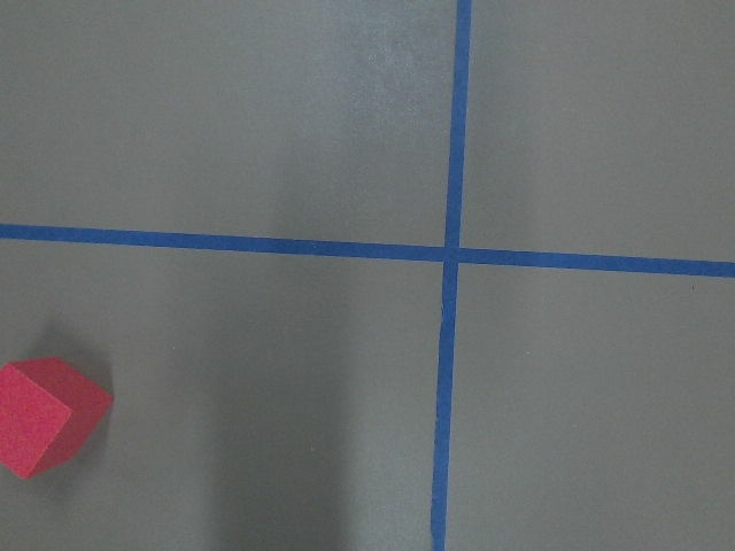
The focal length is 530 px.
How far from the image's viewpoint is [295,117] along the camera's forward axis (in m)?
0.365

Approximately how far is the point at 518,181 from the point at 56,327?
0.330 metres

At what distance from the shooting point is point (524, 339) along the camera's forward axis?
35.3 cm

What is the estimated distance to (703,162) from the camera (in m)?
0.356

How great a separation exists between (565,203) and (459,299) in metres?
0.096

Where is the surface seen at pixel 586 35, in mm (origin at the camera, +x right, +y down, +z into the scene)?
(150, -164, 362)

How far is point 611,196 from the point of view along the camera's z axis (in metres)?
0.357

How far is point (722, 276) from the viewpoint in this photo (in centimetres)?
35.1

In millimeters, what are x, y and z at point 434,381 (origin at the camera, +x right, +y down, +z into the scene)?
(45, 72, 353)

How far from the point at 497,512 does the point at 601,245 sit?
190mm

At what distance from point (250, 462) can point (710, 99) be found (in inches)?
15.55

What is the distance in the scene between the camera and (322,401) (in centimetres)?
35.4

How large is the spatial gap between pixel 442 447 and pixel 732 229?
242 millimetres

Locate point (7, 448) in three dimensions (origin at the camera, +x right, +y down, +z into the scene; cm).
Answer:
(-21.1, 10.2, 30.9)

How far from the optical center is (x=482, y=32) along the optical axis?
36.5cm

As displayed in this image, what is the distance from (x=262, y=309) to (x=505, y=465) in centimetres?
19.2

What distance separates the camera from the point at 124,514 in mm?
353

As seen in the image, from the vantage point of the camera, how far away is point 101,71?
0.370m
